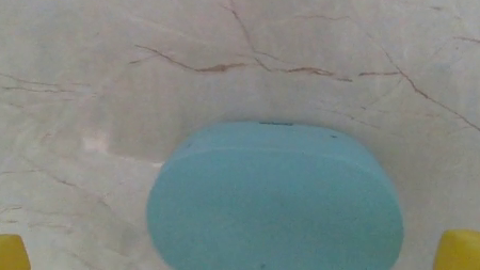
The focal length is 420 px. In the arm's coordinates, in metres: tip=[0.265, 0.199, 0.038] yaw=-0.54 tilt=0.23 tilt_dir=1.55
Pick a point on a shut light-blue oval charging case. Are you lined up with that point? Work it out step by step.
Shut light-blue oval charging case: at (276, 210)
Where the gripper would land: (232, 242)
Gap right in the image ≈ 0.010 m
Gap up in the image ≈ 0.008 m
Image right, in the arm's axes = (cos(yaw), sin(yaw)) = (cos(-0.54), sin(-0.54)) = (0.858, -0.514)
Image up, in the arm's axes = (-sin(yaw), cos(yaw)) = (0.514, 0.858)
Move = gap right × image right + gap up × image up = 0.010 × (0.858, -0.514) + 0.008 × (0.514, 0.858) = (0.013, 0.002) m
Goal = tip + move = (0.265, 0.199) + (0.013, 0.002) = (0.278, 0.201) m
Distance to move = √(0.013² + 0.002²) = 0.013 m
Lined up (within 0.02 m)? 0.013 < 0.02, so yes
